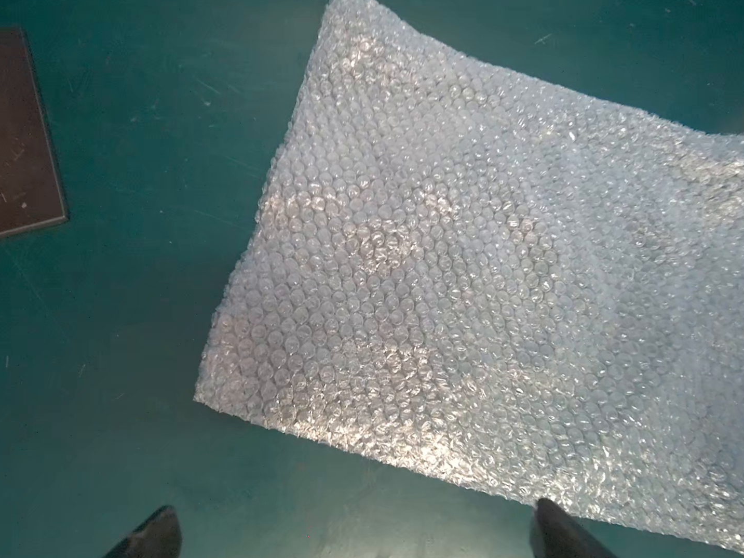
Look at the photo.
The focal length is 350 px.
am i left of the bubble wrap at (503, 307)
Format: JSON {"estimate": true}
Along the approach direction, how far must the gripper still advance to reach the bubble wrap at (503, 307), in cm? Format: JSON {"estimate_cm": 14.1}
